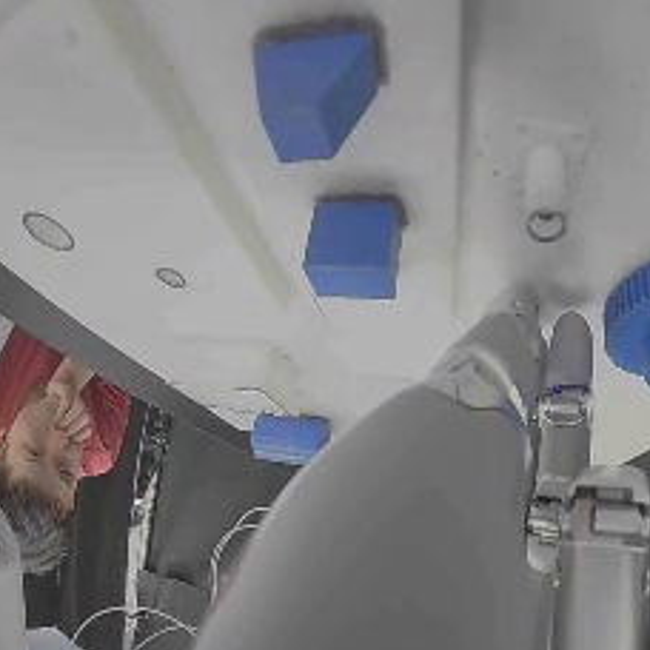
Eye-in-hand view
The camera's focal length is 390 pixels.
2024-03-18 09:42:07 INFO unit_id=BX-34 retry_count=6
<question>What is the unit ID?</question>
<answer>It's BX-34.</answer>
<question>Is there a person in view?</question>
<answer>Yes, at the left.</answer>
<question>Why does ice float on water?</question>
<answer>Ice is less dense than liquid water, so it floats.</answer>
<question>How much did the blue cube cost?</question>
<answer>I can't tell its price from the photo.</answer>
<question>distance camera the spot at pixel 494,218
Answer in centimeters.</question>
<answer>10.3</answer>
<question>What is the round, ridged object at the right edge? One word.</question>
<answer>Gear</answer>
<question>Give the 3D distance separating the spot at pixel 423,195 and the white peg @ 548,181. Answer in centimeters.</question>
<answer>3.0</answer>
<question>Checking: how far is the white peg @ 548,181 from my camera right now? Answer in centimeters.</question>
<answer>7.8</answer>
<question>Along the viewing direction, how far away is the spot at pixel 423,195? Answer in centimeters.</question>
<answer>9.5</answer>
